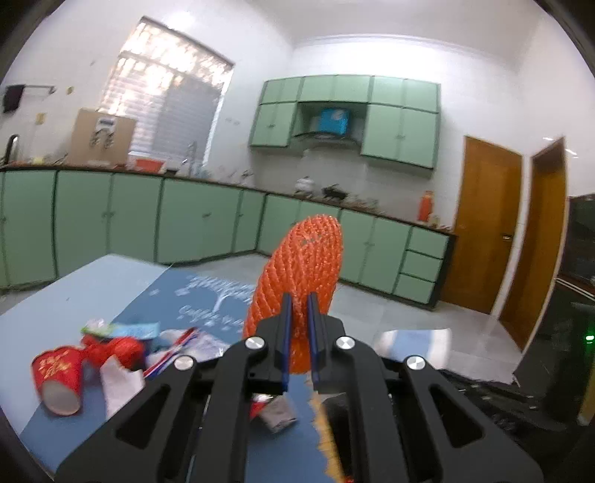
Q: I'd like to know which is nearer the camera: the spot at pixel (x=321, y=107) or the spot at pixel (x=388, y=301).
A: The spot at pixel (x=388, y=301) is the nearer one.
Q: What's the depth of the spot at pixel (x=119, y=139) in this frame? [feet]
A: 3.9 ft or so.
Q: The spot at pixel (x=472, y=154) nearer to the lens than the spot at pixel (x=394, y=326)?
A: no
Q: From the camera's viewpoint, is the spot at pixel (x=383, y=175) closer in than the spot at pixel (x=246, y=356)?
A: no
Q: Estimate the real-world distance between the spot at pixel (x=119, y=139) and the spot at pixel (x=472, y=154). [feet]
A: ~11.7 ft
